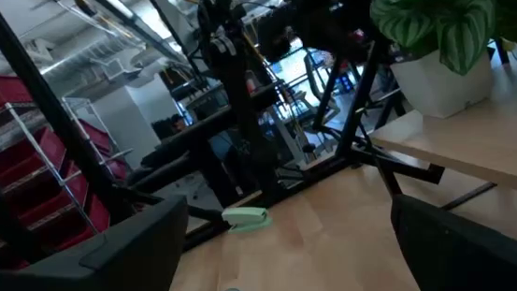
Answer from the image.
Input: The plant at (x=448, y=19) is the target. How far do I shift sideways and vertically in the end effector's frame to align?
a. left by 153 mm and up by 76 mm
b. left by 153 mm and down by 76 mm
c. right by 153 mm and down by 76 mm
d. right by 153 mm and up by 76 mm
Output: d
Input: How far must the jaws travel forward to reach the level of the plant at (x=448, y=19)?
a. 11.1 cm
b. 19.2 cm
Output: b
